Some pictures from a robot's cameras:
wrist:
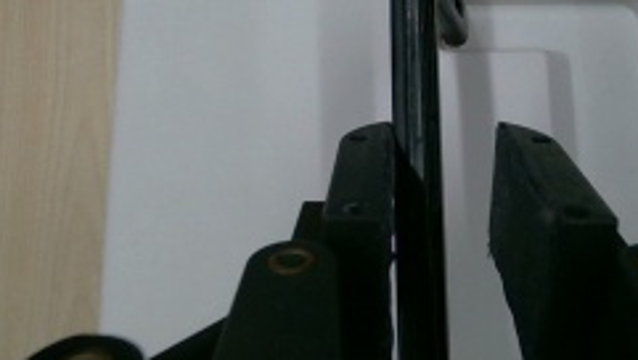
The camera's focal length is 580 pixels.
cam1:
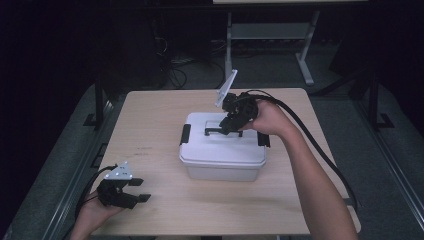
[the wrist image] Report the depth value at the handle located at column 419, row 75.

9.5 centimetres

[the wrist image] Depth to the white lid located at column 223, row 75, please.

15.7 centimetres

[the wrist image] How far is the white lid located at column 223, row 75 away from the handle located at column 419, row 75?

7.6 centimetres

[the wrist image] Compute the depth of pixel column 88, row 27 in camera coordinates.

31.1 centimetres

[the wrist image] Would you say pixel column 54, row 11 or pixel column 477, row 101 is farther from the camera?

Pixel column 54, row 11

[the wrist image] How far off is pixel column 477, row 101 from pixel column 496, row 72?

1.0 centimetres

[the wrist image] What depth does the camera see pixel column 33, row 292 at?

30.0 centimetres

